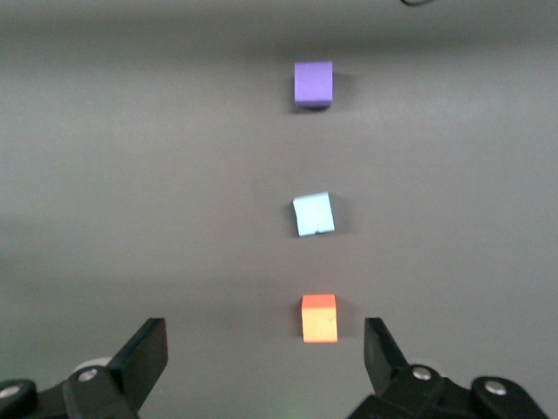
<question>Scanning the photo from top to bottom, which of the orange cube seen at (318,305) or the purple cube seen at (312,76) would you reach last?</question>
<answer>the orange cube</answer>
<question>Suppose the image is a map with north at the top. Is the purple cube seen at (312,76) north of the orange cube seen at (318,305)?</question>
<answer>yes</answer>
